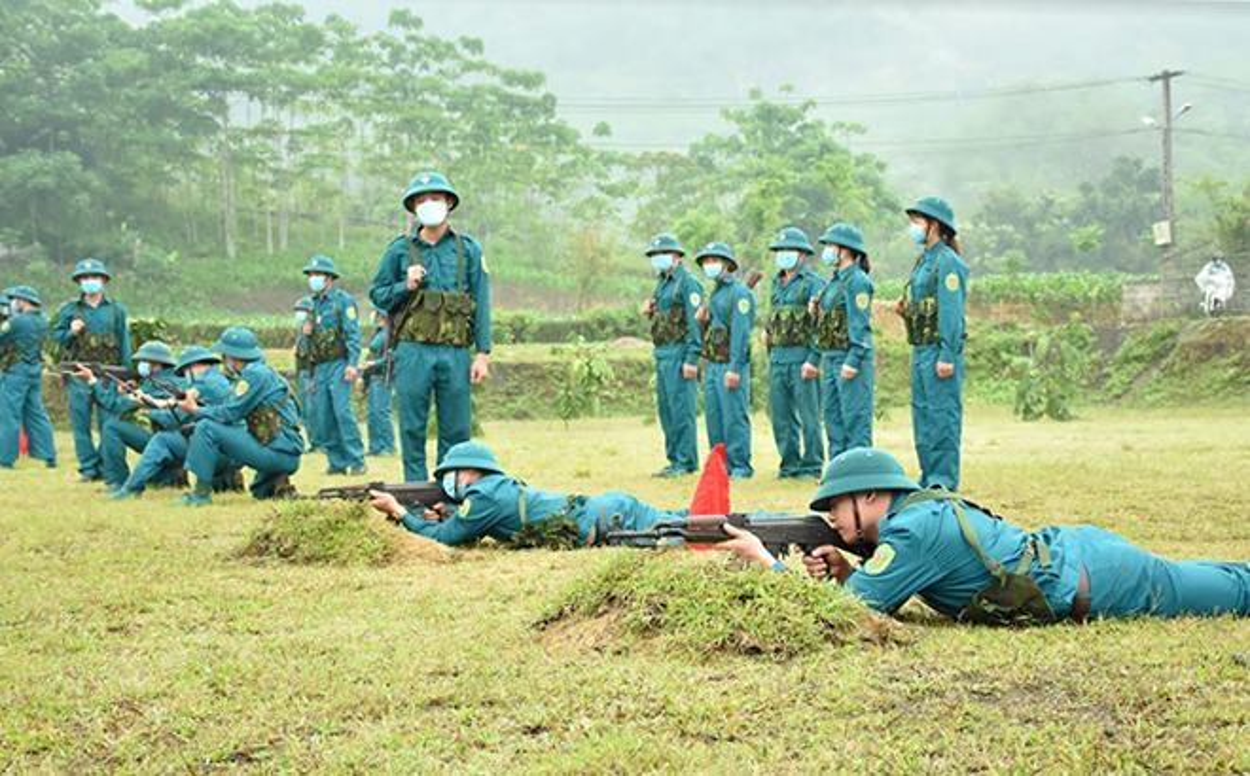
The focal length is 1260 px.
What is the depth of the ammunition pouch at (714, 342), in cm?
1158.6
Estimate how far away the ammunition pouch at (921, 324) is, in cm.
891.4
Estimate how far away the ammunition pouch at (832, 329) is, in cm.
1033.2
